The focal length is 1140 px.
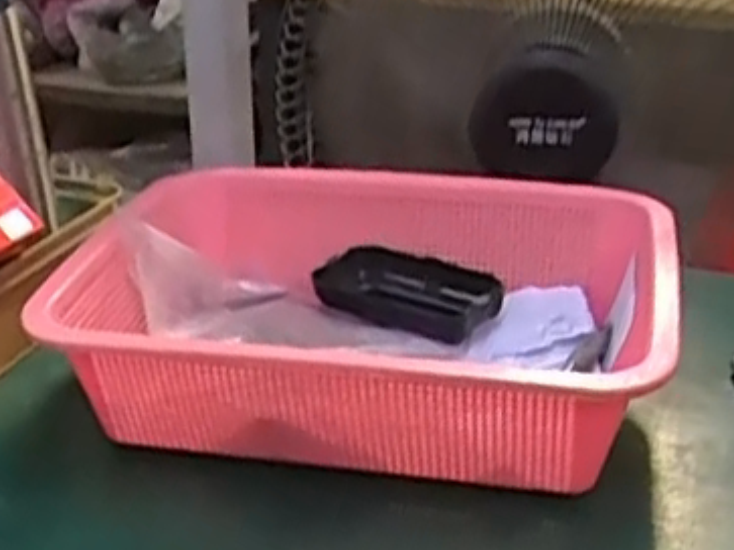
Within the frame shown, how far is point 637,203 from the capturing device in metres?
0.632

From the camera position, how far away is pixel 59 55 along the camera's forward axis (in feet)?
6.262

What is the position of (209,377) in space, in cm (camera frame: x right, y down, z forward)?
(-7.1, 4.6, 51.0)

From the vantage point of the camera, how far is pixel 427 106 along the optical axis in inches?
30.34

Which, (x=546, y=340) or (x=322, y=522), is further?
(x=546, y=340)

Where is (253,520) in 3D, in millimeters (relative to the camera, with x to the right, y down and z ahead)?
(-52, 113, 523)

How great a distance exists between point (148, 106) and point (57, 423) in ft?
4.695

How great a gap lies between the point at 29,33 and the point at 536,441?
162.9 centimetres

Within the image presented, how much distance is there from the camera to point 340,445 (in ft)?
1.741

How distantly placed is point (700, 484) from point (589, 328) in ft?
0.369

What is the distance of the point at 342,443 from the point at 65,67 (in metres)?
1.546

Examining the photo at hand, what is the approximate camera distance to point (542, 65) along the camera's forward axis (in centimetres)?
73.8

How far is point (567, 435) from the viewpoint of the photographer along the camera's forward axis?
48.8cm

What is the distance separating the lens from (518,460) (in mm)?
509

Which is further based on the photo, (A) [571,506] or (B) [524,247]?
(B) [524,247]

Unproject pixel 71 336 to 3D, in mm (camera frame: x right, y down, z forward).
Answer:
(-134, 28, 512)

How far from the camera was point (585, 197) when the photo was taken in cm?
66.5

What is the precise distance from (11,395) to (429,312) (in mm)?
230

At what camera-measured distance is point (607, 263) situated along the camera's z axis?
2.152 ft

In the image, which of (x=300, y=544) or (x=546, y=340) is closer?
(x=300, y=544)

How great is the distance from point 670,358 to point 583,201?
197 mm

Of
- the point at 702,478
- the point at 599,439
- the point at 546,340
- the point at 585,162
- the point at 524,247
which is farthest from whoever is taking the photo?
the point at 585,162

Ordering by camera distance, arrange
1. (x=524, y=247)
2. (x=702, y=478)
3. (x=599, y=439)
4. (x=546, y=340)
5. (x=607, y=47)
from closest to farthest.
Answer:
(x=599, y=439) → (x=702, y=478) → (x=546, y=340) → (x=524, y=247) → (x=607, y=47)
